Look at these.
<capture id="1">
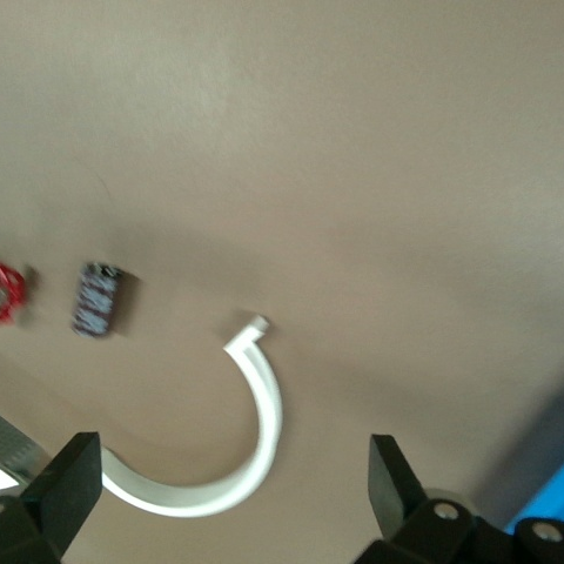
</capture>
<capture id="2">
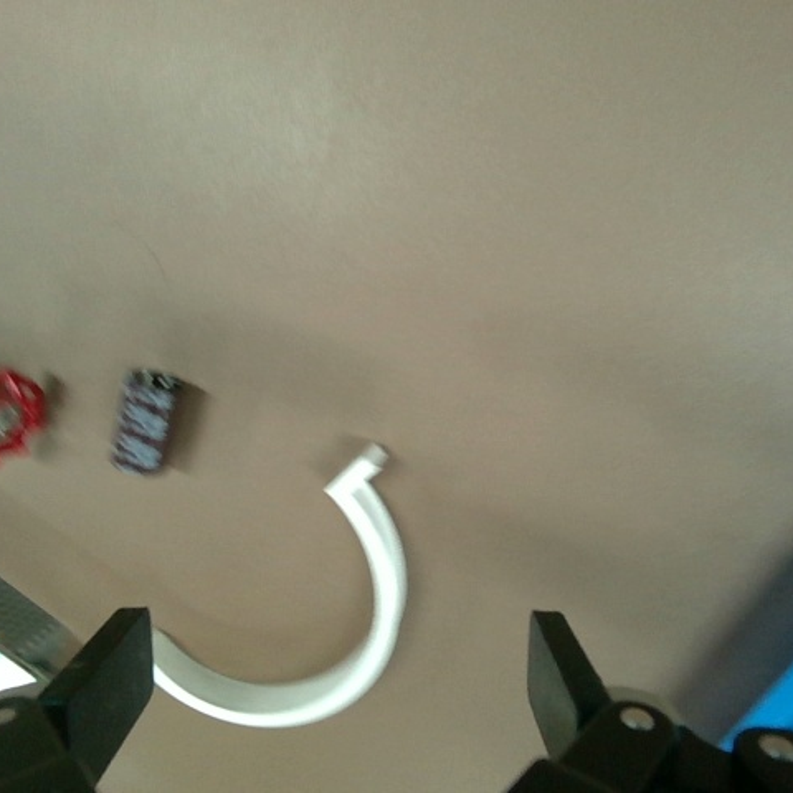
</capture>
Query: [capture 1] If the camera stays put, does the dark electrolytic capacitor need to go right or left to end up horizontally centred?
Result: right
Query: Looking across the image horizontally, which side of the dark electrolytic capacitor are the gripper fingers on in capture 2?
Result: right
